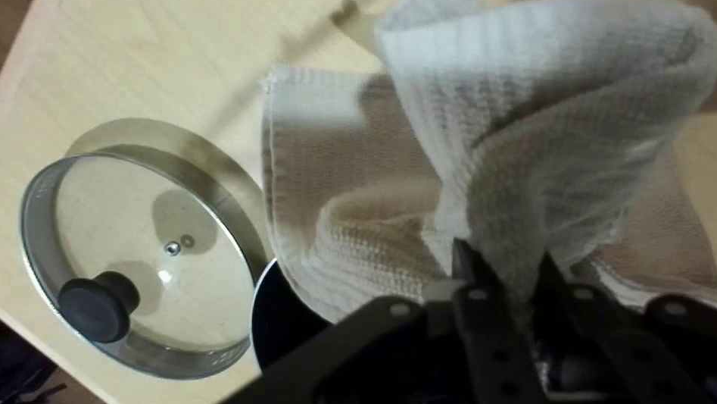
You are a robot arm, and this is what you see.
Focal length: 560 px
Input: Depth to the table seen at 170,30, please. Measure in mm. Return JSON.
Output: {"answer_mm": 374}
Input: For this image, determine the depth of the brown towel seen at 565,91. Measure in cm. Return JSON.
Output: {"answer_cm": 14.3}
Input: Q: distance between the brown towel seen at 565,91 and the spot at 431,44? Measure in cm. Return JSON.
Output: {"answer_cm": 3.8}
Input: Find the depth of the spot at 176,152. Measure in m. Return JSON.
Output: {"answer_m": 0.413}
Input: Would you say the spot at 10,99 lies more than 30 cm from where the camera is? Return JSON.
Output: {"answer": true}
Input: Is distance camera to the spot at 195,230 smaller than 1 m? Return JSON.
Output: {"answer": true}
